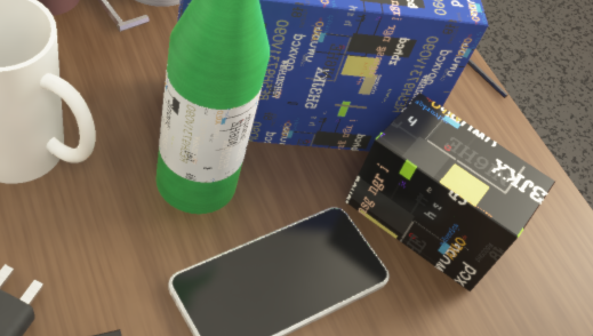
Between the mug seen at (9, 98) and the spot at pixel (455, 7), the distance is 29 cm.
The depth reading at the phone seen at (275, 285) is 50 cm.
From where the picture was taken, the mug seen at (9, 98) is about 44 cm away.
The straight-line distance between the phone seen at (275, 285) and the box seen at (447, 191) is 13 cm.
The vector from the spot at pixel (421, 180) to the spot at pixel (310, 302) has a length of 11 cm.
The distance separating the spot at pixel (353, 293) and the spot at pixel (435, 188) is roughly 9 cm.
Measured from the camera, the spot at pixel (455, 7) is 50 cm away.
